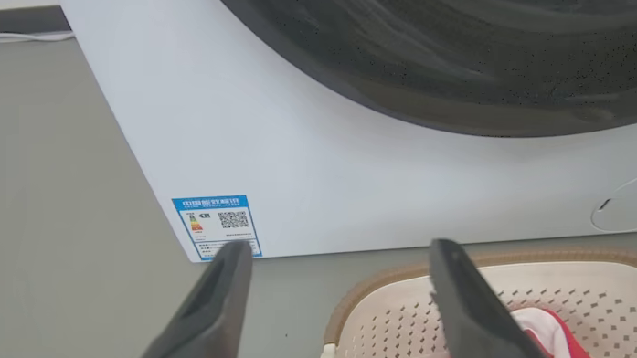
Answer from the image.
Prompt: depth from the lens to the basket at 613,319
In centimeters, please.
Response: ~36.6 centimeters

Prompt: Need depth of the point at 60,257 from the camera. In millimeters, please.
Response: ~548 millimeters

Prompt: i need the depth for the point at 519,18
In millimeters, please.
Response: ~264 millimeters

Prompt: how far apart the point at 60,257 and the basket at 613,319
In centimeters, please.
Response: ~59.0 centimeters

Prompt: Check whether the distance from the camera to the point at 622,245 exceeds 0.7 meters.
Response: no

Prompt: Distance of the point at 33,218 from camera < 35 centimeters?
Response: no

